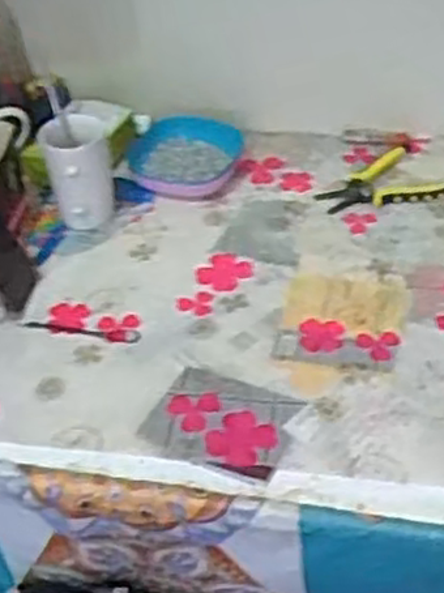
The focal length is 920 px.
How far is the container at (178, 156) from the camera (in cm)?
119.0
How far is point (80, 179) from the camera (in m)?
1.071
